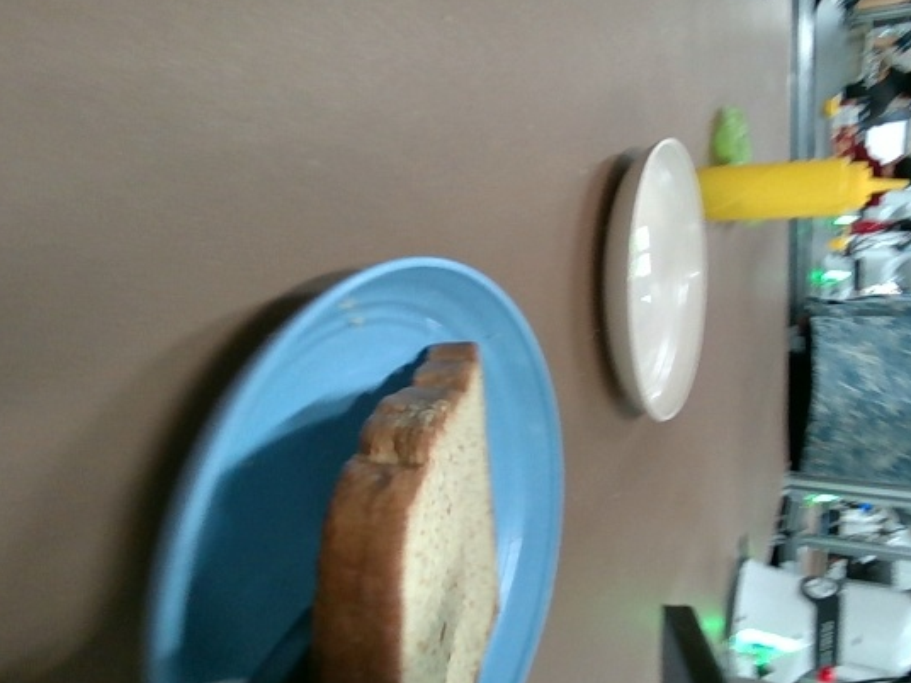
Question: What about the blue plate at [503, 391], within 9.7 cm of the jaw tips? Format: JSON
Answer: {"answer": false}

Question: How should I move, left or right, to get my gripper in line with the slice at [412, 593]? Format: JSON
Answer: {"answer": "left"}

Question: In the image seen by the wrist camera, must the arm shift upward or downward to aim at the slice at [412, 593]? Format: JSON
Answer: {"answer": "up"}

